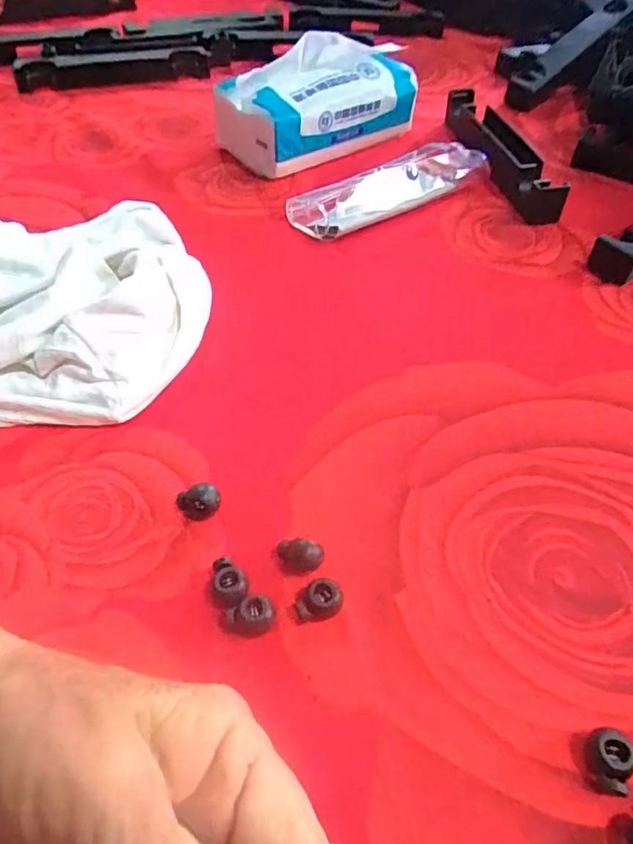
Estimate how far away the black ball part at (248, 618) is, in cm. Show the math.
Edge pixels: (222, 616), (276, 616)
Physical size ≈ 2.1 cm
Size in pixels = 276 - 222 = 54 px
Focal length ≈ 570 px
Depth = focal length * physical size / size in pixels = 570 * 2.1 / 54 = 22.2 cm
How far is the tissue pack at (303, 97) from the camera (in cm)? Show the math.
Edge pixels: (217, 142), (411, 67)
Physical size ≈ 17.7 cm
Size in pixels = sqrt((411 - 217)^2 + (142 - 67)^2) = 208 px
Depth = focal length * physical size / size in pixels = 570 * 17.7 / 208 = 48.5 cm
